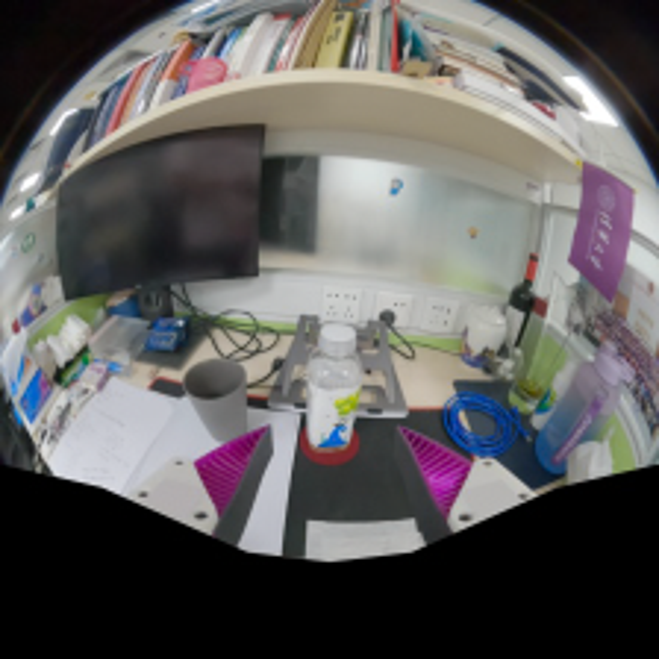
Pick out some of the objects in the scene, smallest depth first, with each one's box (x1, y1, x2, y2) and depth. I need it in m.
white paper sheet: [306, 518, 424, 562]; 0.215 m
clear plastic bottle: [306, 324, 362, 450]; 0.269 m
black desk mat: [453, 380, 559, 488]; 0.293 m
white paper sheet: [124, 397, 300, 556]; 0.314 m
red round coaster: [300, 427, 359, 465]; 0.325 m
gray cup: [182, 359, 247, 444]; 0.341 m
blue coiled cable: [444, 391, 530, 459]; 0.374 m
black monitor: [56, 127, 265, 300]; 0.391 m
dark wine bottle: [506, 253, 538, 347]; 0.467 m

